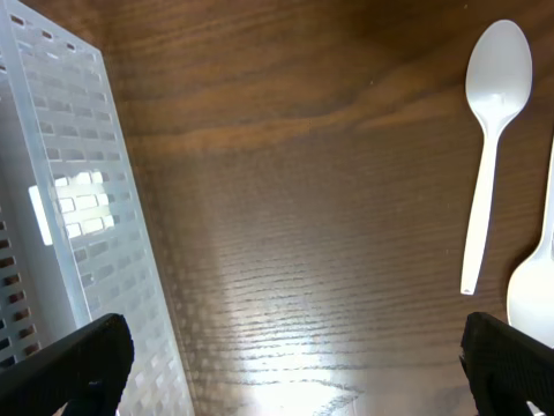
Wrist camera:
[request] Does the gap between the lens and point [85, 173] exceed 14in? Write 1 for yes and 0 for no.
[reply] 0
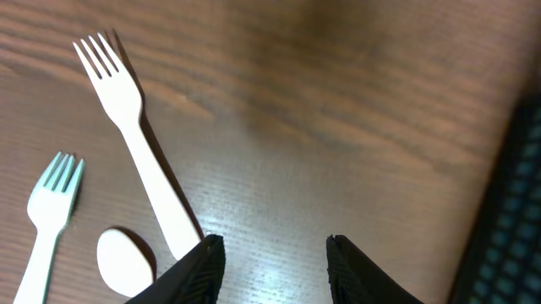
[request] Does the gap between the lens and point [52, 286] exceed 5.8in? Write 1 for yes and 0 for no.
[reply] 1
